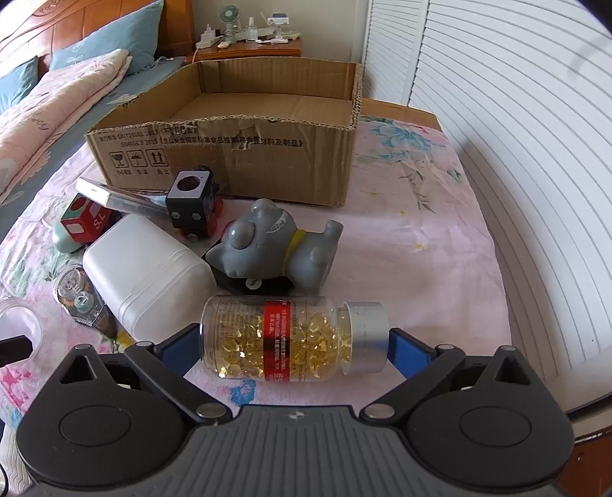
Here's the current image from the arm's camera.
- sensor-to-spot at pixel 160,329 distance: 149 millimeters
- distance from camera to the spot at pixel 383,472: 38 millimeters
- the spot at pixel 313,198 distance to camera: 227 millimeters
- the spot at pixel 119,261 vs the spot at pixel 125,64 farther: the spot at pixel 125,64
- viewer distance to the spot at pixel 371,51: 1031 millimeters
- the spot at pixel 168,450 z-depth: 41 millimeters
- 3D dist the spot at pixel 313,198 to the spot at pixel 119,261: 153 millimeters
